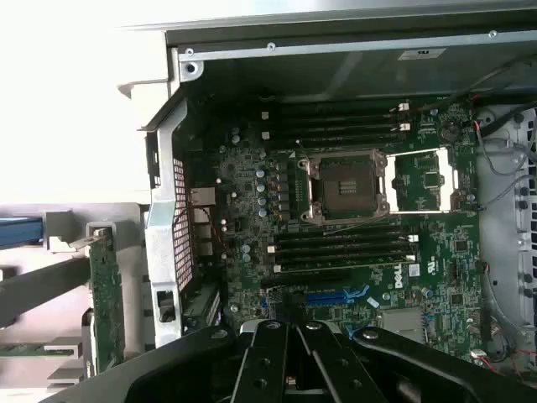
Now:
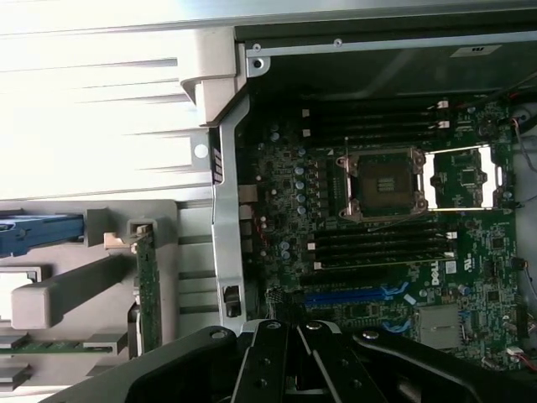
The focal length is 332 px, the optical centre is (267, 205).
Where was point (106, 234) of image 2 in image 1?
[51, 238]
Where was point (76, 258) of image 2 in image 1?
[39, 260]
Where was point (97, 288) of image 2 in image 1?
[54, 291]
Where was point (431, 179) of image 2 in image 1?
[393, 181]
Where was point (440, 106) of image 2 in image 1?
[400, 108]
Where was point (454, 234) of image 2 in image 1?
[415, 237]
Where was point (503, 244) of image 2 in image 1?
[467, 247]
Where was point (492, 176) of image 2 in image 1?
[449, 179]
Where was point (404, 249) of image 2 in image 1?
[366, 252]
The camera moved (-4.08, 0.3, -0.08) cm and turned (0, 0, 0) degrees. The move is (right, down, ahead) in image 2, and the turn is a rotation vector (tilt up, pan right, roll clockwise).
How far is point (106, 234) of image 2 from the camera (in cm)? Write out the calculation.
Same point in image 1: (51, 238)
Lens distortion: small
Corrected for the turn = (51, 238) rotated by (0, 0, 0) degrees = (51, 238)
Shift in x = 51 - 106 = -55 px
Pixels from centre = 51 - 267 = -216 px
Depth = (focal length · move right - pixels from centre · move ahead) / shift = (332 · (-4.08) - (-216) · (-0.08)) / (-55) = (-1354.56 - 17.28) / (-55) = -1371.84 / (-55) = 24.9 cm
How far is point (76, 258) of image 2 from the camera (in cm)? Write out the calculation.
Same point in image 1: (39, 260)
Lens distortion: small
Corrected for the turn = (39, 260) rotated by (0, 0, 0) degrees = (39, 260)
Shift in x = 39 - 76 = -37 px
Pixels from centre = 39 - 267 = -228 px
Depth = (focal length · move right - pixels from centre · move ahead) / shift = (332 · (-4.08) - (-228) · (-0.08)) / (-37) = (-1354.56 - 18.24) / (-37) = -1372.8 / (-37) = 37.1 cm
